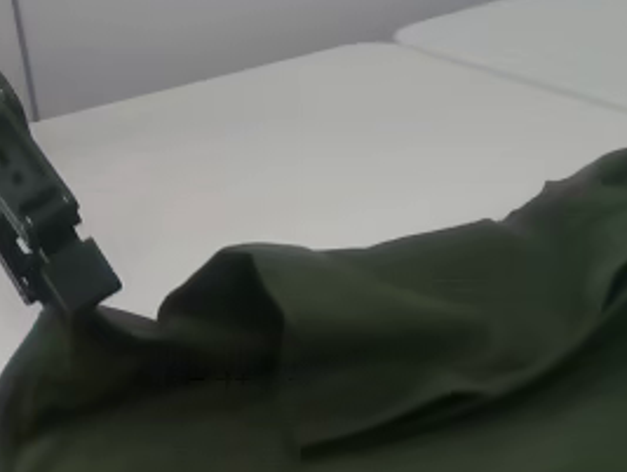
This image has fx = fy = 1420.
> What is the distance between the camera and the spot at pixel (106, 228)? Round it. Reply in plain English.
I'd say 65 cm.
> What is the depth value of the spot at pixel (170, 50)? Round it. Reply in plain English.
It's about 92 cm away.
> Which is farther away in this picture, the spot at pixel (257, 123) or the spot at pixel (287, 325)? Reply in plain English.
It's the spot at pixel (257, 123).
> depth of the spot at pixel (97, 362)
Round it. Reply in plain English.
Maybe 47 cm.
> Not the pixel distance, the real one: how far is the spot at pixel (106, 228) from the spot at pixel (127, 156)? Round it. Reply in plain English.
About 11 cm, straight-line.
